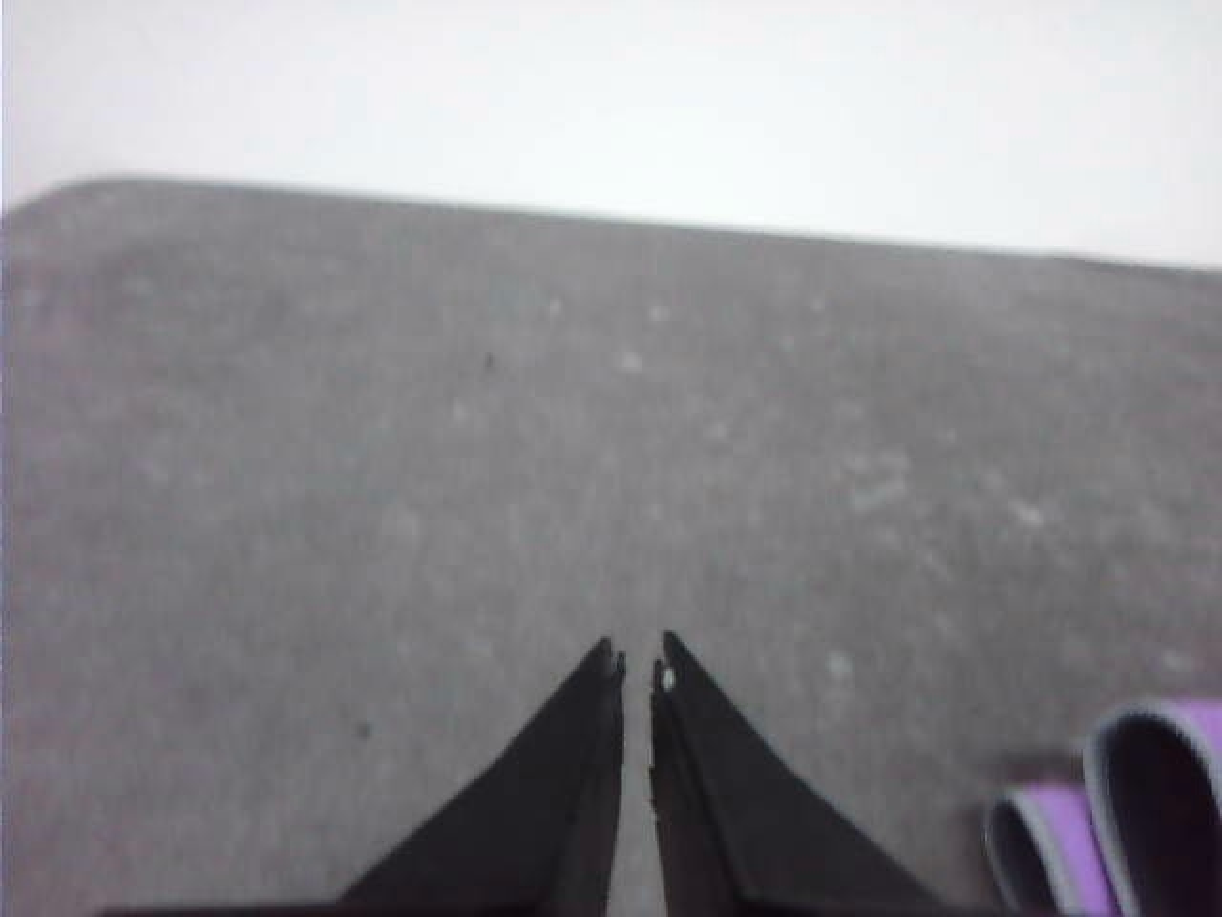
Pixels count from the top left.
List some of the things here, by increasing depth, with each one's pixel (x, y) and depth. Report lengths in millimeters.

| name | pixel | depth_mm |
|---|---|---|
| purple fabric roll | [1041, 849] | 215 |
| purple fabric roll | [1154, 770] | 228 |

